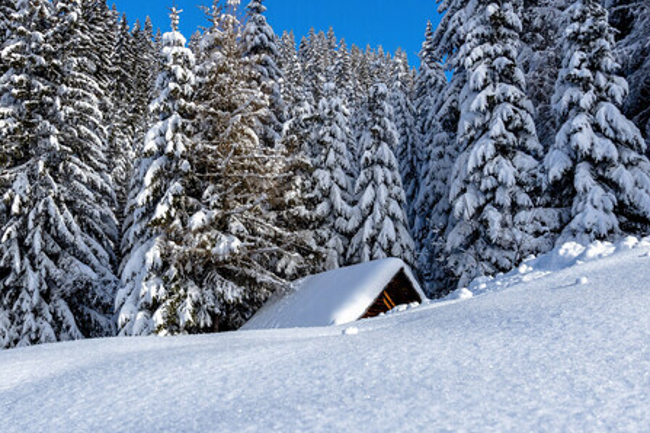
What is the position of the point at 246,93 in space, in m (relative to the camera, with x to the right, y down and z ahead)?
(-2.22, -3.24, 18.29)

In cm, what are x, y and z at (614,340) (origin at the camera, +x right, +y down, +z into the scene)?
(131, 59, 316)

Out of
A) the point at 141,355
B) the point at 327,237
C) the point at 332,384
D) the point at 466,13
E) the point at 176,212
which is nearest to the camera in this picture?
the point at 332,384

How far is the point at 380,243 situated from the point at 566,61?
10164mm

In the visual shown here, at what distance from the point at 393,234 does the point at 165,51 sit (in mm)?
11696

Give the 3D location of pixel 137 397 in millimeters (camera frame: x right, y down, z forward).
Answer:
(-944, 908, 3152)

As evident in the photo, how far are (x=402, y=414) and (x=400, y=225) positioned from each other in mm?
24165

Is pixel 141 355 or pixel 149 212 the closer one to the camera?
pixel 141 355

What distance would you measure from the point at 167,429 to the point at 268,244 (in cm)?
1506

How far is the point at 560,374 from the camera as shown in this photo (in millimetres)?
2745

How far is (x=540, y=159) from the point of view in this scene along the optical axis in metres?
19.1

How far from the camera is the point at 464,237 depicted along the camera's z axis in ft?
61.4

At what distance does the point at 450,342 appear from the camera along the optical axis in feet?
11.9

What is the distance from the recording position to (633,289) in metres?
4.23

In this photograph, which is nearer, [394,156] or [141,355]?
[141,355]

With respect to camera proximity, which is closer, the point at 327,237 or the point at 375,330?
the point at 375,330

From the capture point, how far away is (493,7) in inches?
753

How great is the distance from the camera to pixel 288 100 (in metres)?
30.2

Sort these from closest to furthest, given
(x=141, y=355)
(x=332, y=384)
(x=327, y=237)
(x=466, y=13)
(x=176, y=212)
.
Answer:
(x=332, y=384) → (x=141, y=355) → (x=176, y=212) → (x=466, y=13) → (x=327, y=237)

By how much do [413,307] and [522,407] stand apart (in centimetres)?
503

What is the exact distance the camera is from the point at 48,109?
1953 cm

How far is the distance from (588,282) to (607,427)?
308 centimetres

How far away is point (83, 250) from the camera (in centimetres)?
1906
